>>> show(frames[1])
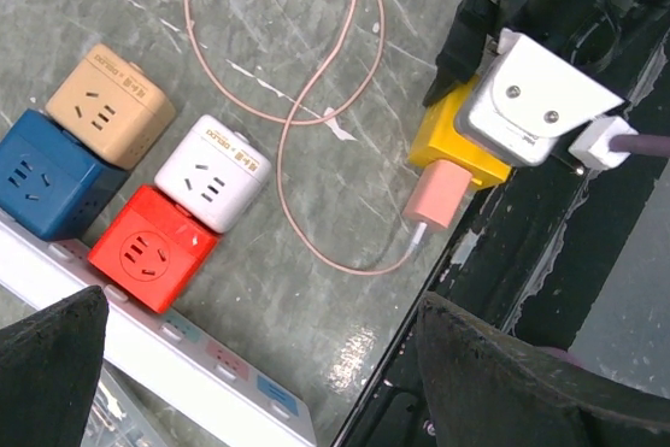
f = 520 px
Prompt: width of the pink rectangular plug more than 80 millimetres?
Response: no

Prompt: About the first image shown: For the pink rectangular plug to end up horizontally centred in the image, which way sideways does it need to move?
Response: left

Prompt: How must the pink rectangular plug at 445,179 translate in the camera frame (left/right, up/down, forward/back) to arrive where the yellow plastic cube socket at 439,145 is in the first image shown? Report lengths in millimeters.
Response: left by 6 millimetres, up by 22 millimetres, back by 7 millimetres

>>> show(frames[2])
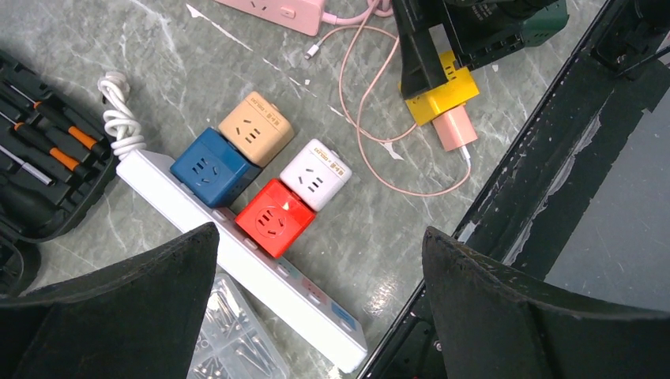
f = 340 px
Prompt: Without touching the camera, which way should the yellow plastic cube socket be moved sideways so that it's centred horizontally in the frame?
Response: left

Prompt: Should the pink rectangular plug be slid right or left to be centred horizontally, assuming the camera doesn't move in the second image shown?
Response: left

